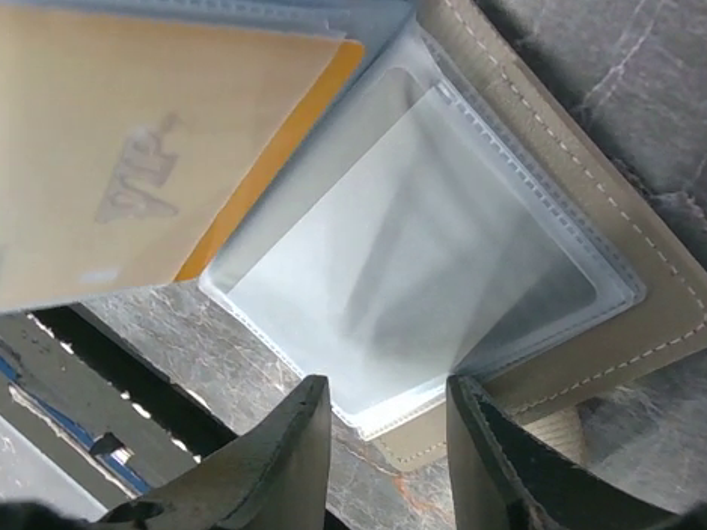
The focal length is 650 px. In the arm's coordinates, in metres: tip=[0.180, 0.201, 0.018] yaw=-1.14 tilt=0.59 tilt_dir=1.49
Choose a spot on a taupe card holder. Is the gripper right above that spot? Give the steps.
Taupe card holder: pixel (679, 321)
Spot straight below the gripper: (410, 363)
Error right in the picture: about 0.054 m
Error up in the picture: about 0.032 m
Picture right, in the arm's axes = (cos(yaw), sin(yaw)) = (cos(-1.14), sin(-1.14)) = (0.418, -0.909)
Picture up, in the arm's axes = (-sin(yaw), cos(yaw)) = (0.909, 0.418)
Move = error right * picture right + error up * picture up = 0.054 * (0.418, -0.909) + 0.032 * (0.909, 0.418) = (0.052, -0.036) m
New position = tip + move = (0.180, 0.201) + (0.052, -0.036) = (0.232, 0.165) m
Distance to move = sqrt(0.052^2 + (-0.036)^2) = 0.063 m
Lined up (within 0.02 m)? 0.063 >= 0.02, so no
